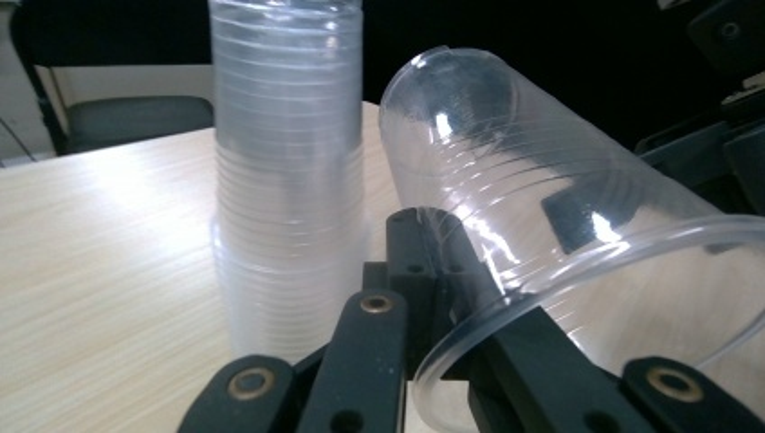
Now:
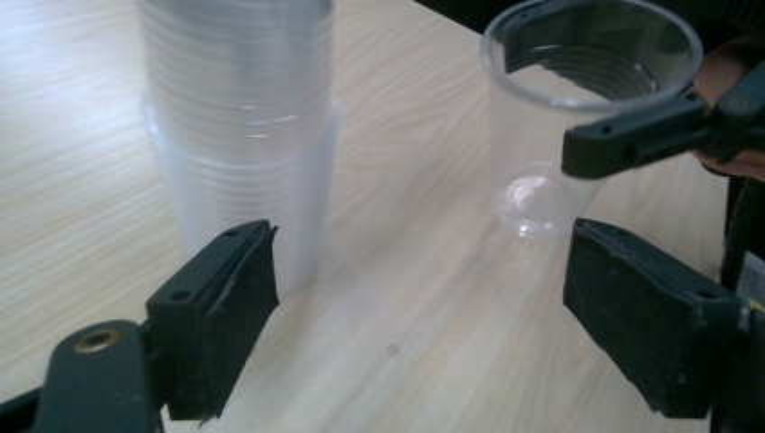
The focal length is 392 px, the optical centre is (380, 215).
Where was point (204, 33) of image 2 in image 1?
[263, 167]
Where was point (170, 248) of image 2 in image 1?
[222, 354]
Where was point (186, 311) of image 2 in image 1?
on the gripper
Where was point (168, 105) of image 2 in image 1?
[232, 223]
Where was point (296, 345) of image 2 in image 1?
out of view
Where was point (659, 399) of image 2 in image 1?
on the gripper
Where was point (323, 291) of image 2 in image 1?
hidden
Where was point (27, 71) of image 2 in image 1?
[132, 206]
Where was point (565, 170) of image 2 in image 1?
moved
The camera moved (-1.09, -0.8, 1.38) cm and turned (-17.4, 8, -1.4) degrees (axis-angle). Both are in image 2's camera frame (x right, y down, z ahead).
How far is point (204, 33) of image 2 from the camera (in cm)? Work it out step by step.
Same point in image 1: (263, 167)
Lens distortion: small
Corrected for the turn = (263, 167) rotated by (17.4, -8, 1.4) degrees = (188, 26)
Disparity in x = 188 - 204 = -16 px
Pixels from centre = 188 - 380 = -192 px
Depth = (focal length * move right - pixels from centre * move ahead) / disparity = (392 * (-1.09) - (-192) * 1.38) / (-16) = (-427.28 - (-264.96)) / (-16) = -162.32 / (-16) = 10.1 cm
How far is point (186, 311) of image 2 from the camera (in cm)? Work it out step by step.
Same point in image 1: it moves with the camera, so can't triangulate
Depth ≈ 6.3 cm
